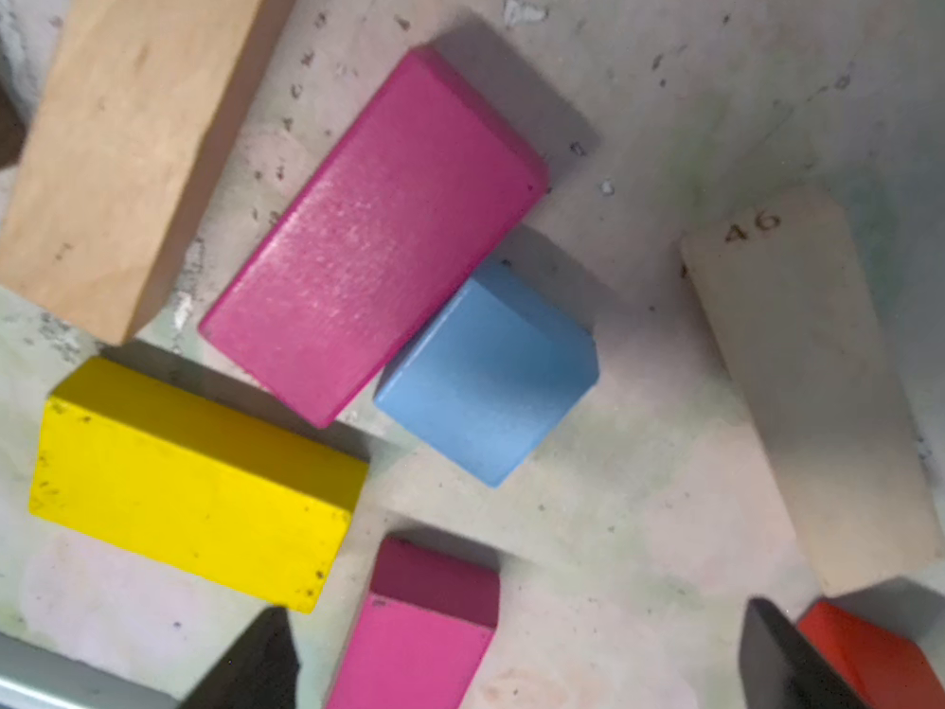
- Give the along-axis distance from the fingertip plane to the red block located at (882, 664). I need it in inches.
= 1.0
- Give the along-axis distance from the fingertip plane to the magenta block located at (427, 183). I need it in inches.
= 1.2
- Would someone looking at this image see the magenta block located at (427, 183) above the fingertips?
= yes
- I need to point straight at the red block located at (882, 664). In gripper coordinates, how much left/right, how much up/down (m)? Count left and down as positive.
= (-0.081, 0.045)
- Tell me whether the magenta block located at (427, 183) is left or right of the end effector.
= left
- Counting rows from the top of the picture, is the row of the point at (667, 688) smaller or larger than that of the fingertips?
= larger
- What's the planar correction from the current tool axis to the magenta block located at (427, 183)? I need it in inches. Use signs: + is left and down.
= (0.5, -2.1)
